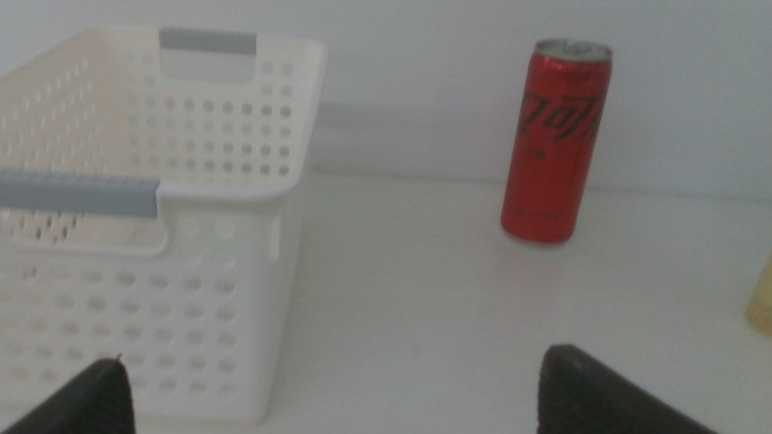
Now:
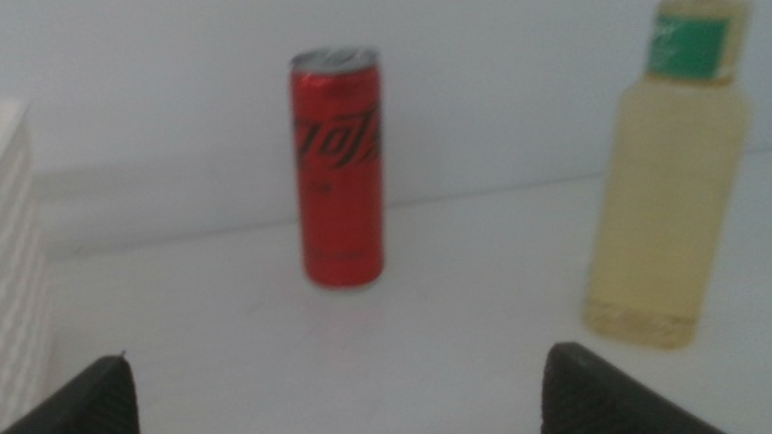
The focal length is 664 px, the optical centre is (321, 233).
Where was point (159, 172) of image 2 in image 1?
[395, 119]
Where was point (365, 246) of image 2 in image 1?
[561, 211]
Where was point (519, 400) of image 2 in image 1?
[669, 360]
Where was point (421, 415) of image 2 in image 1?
[581, 349]
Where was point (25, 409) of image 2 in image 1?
[286, 266]
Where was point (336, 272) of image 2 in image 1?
[529, 228]
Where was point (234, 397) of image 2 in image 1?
[431, 300]
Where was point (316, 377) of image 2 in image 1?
[498, 302]
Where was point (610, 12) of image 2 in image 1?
out of view
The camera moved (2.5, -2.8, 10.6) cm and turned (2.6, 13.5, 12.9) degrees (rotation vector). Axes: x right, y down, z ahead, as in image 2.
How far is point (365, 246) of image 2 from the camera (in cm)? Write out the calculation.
In image 1: (561, 211)
Lens distortion: small
With the camera's turn undone = (561, 211) rotated by (-2.6, -13.5, -12.9) degrees = (389, 208)
Shift in y = 208 - 246 = -38 px
Pixels from centre = 208 - 233 = -25 px
Depth = (focal length · move down - pixels from centre · move ahead) / shift = (664 · (-2.8) - (-25) · 10.6) / (-38) = (-1859.2 - (-265)) / (-38) = -1594.2 / (-38) = 42.0 cm
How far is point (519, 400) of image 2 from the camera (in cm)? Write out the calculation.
In image 1: (669, 360)
Lens distortion: small
With the camera's turn undone = (669, 360) rotated by (-2.6, -13.5, -12.9) degrees = (512, 321)
Shift in y = 321 - 400 = -79 px
Pixels from centre = 321 - 233 = 88 px
Depth = (focal length · move down - pixels from centre · move ahead) / shift = (664 · (-2.8) - 88 · 10.6) / (-79) = (-1859.2 - 932.8) / (-79) = -2792 / (-79) = 35.3 cm
